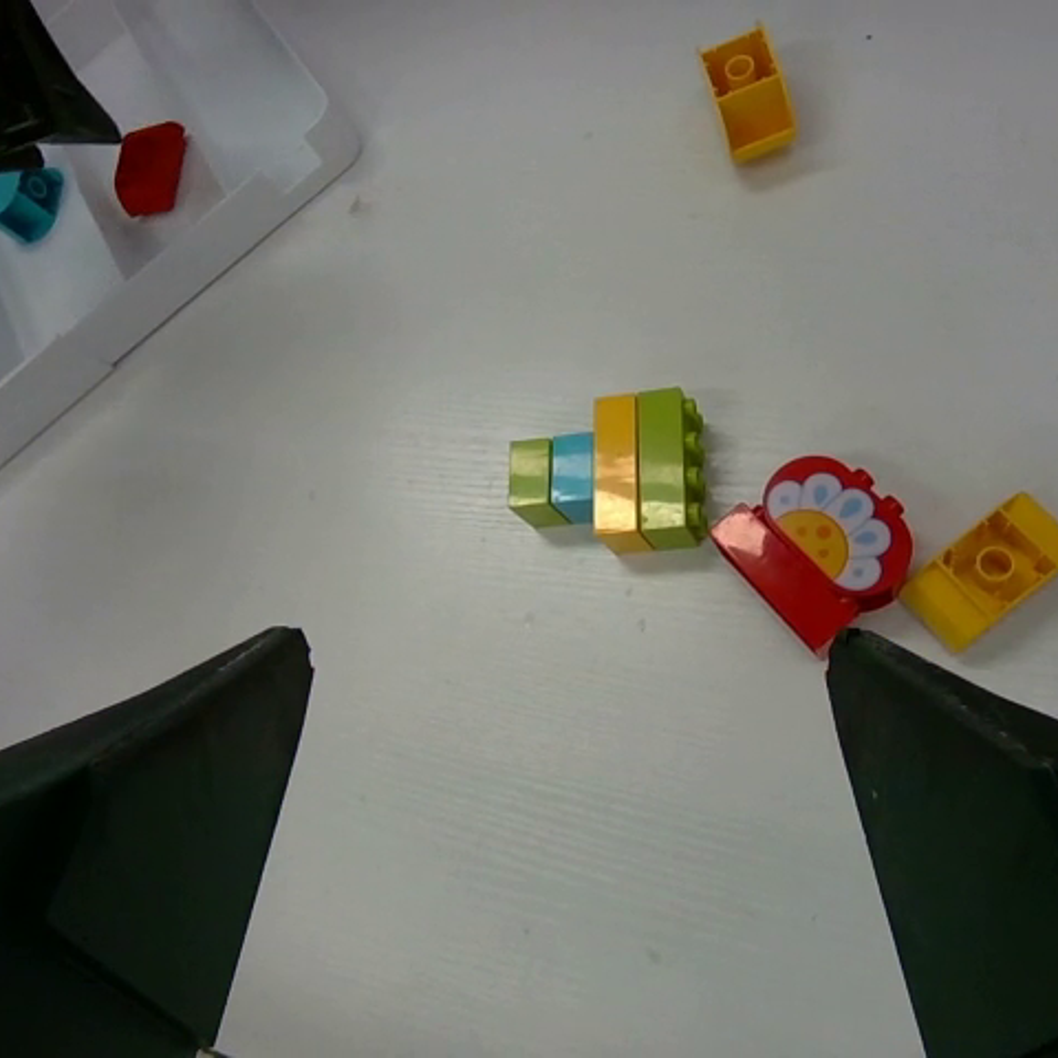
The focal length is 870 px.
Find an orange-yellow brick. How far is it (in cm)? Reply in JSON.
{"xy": [748, 93], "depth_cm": 38.8}
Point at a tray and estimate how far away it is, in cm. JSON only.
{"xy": [126, 314], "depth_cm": 50.7}
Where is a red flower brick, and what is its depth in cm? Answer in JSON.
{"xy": [818, 545], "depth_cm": 33.1}
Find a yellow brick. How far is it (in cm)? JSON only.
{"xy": [992, 569], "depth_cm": 32.5}
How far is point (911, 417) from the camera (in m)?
0.365
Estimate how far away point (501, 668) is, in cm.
39.3
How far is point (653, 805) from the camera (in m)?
0.354
